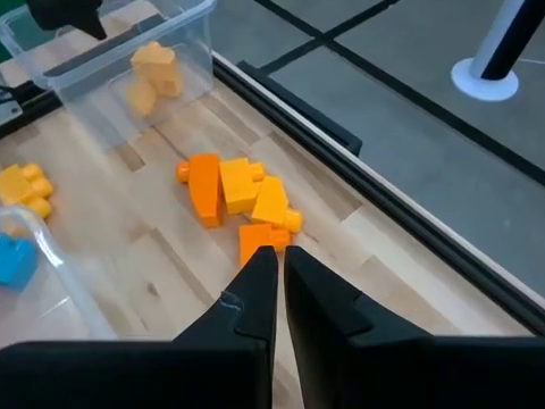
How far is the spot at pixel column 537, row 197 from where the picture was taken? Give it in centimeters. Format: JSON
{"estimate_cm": 146.7}
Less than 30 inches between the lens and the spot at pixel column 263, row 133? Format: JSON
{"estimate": true}
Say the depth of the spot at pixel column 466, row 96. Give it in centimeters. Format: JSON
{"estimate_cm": 176.5}
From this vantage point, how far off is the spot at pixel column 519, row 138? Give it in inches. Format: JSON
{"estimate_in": 63.9}
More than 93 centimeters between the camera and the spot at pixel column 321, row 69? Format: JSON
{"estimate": true}
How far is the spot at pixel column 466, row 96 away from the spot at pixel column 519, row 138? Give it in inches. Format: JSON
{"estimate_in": 12.0}
